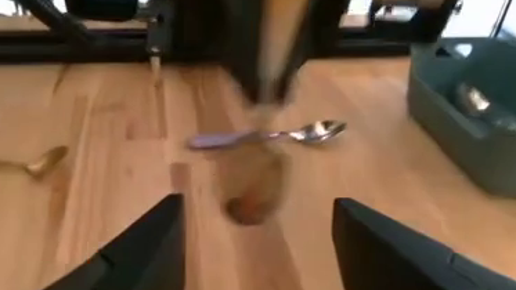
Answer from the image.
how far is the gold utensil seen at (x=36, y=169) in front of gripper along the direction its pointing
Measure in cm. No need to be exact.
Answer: 28 cm
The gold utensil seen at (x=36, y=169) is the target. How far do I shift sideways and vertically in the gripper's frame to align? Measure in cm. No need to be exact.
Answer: left by 19 cm; down by 12 cm
